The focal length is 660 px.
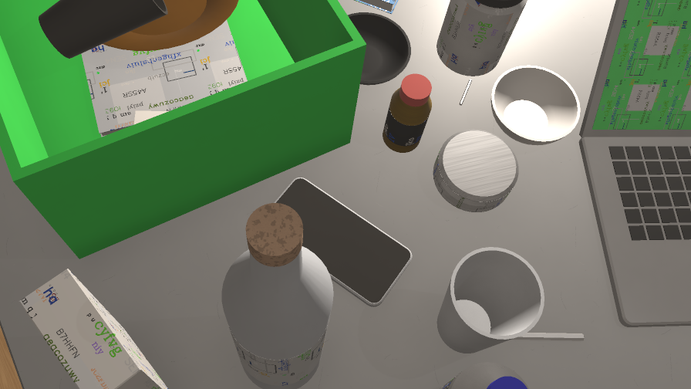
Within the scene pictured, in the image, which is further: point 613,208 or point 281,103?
point 613,208

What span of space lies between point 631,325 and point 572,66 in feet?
1.035

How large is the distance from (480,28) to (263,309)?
1.374 ft

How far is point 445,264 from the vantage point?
2.179 ft

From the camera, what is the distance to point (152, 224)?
65.1 cm

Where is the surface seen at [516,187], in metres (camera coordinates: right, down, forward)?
(0.185, -0.007, 0.708)

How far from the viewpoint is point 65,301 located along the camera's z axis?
0.445m

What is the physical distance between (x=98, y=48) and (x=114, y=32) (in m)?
0.087

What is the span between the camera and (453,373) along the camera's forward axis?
618mm

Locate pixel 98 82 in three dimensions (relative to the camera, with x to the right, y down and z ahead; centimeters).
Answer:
(-26.7, -12.0, 70.8)

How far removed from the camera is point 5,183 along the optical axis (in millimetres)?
665

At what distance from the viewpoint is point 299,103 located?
59.1 centimetres

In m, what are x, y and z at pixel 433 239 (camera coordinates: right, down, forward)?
(0.090, 0.046, 0.675)

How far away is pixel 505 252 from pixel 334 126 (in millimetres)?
218

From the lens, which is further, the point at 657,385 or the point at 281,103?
the point at 657,385

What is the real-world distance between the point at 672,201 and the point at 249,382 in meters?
0.479

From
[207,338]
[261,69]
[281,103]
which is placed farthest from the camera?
[261,69]

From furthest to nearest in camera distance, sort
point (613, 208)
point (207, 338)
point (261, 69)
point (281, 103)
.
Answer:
point (261, 69), point (613, 208), point (207, 338), point (281, 103)

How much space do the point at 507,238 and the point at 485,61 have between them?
20.3 cm

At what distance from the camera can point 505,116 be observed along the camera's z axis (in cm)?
74.2

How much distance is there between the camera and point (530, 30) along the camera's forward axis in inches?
31.65

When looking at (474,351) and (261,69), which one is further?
(261,69)

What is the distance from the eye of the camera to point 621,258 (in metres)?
0.669
